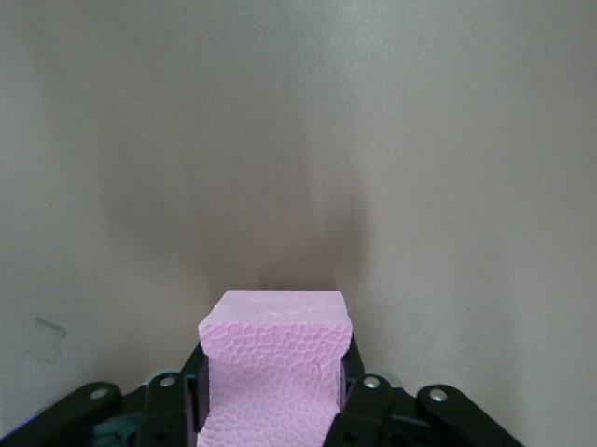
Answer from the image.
(1) Would the spot at (283, 101) be farther from the viewpoint than the pink block seen at (272, 367)? Reply YES or NO.
Solution: YES
(2) Find the distance between the spot at (409, 291) and the camera. I need it in mm. Leave out the unit.
Solution: 198
(3) how far the spot at (492, 135) from the pink block seen at (272, 367)
I need it in mm. Leave out the unit.
Solution: 160
(4) what is distance of the spot at (197, 150) to the camera
I need it in mm. Leave out the unit.
Solution: 200
(5) How far is the spot at (552, 85) from where the picture was taken? I need it in mm. Leave out the unit.
Solution: 185
(6) How far is the spot at (492, 135) from me, looking through this camera? I need it in mm. Leave out the unit.
Solution: 189
(7) how far away is the spot at (55, 326) from the camera in this shot
I need it in mm. Leave out the unit.
Solution: 213
